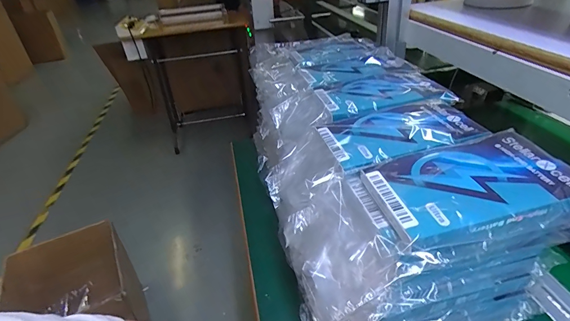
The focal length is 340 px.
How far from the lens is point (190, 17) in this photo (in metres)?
1.799

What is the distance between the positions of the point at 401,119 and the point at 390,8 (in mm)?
314

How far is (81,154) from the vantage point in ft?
6.960

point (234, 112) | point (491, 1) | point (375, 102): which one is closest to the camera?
point (375, 102)

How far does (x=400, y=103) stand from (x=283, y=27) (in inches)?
49.83

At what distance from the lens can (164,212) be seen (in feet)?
7.356

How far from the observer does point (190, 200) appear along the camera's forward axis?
2322 mm

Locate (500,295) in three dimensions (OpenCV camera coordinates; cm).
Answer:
(17.7, 11.1, 27.7)

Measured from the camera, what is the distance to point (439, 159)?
25.5 cm

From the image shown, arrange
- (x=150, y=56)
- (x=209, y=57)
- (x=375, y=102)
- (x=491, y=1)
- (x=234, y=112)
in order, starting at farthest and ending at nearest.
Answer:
1. (x=234, y=112)
2. (x=209, y=57)
3. (x=150, y=56)
4. (x=491, y=1)
5. (x=375, y=102)

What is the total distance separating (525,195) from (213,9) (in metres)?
1.845

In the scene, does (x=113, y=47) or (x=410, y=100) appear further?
(x=113, y=47)

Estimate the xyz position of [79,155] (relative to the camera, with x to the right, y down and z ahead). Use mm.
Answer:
(-1292, -34, 2114)

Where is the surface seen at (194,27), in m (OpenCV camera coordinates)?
(-0.529, -0.772, 1.955)

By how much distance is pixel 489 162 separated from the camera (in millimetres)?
247

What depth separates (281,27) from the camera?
1481 mm

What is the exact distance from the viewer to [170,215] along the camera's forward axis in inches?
89.78

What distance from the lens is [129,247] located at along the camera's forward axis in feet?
7.119

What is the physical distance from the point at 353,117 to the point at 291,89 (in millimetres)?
99

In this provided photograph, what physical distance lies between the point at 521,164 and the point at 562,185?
2.8 cm

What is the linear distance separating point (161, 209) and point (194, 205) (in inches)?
8.37
